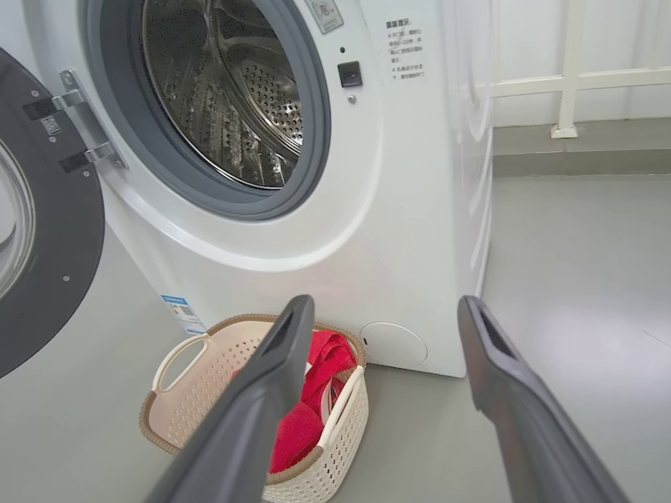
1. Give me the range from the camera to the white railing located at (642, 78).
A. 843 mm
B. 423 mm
A.
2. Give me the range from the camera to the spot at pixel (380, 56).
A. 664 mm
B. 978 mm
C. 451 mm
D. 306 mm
D.
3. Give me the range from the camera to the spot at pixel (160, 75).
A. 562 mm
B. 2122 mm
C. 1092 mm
A.
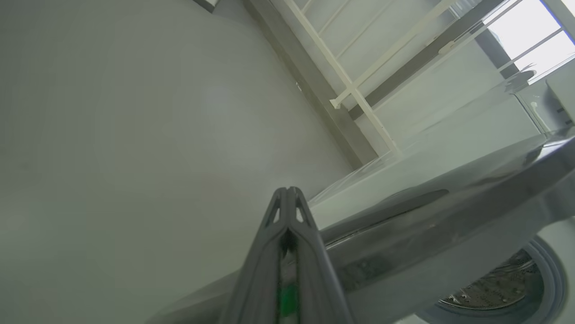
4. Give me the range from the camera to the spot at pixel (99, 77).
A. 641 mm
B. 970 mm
A.
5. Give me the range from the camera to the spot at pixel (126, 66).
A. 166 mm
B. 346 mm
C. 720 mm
C.
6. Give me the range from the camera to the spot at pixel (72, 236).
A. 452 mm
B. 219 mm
A.
